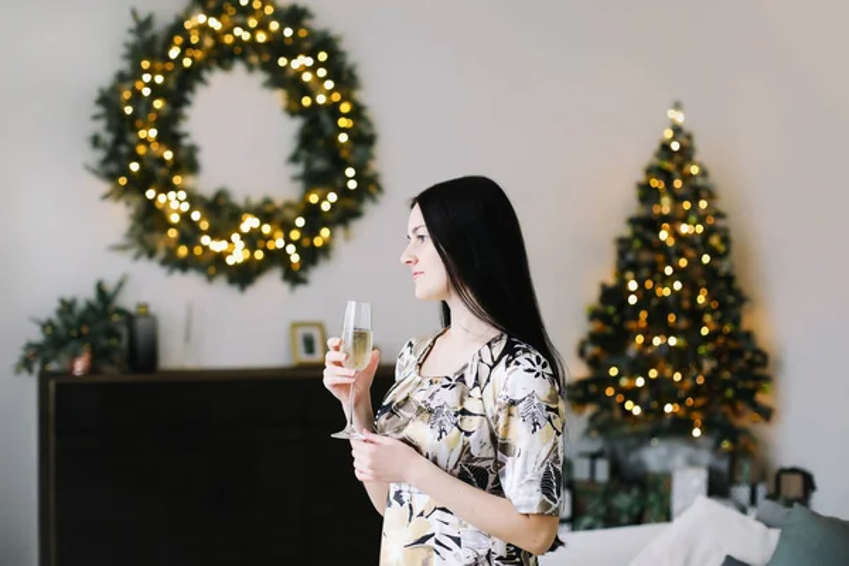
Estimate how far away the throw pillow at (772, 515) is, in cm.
362.9
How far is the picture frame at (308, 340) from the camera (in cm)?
538.7
